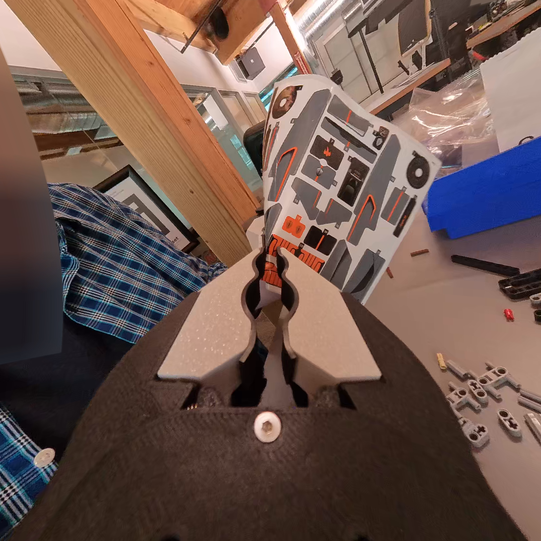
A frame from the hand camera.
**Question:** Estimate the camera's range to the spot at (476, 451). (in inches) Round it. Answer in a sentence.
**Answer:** The distance from the camera to the spot at (476, 451) comes out to 6 in.

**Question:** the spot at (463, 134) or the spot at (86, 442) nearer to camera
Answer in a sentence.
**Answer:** The nearer to the camera, of the spot at (463, 134) and the spot at (86, 442), is the spot at (86, 442).

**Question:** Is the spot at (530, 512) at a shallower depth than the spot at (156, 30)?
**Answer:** Yes.

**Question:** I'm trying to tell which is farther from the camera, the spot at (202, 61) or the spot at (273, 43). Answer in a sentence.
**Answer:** Looking at the spot at (202, 61) and the spot at (273, 43), the one further back is the spot at (273, 43).

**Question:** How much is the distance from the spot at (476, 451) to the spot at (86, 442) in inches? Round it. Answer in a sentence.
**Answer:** The segment joining the spot at (476, 451) and the spot at (86, 442) has a length of 9 in.

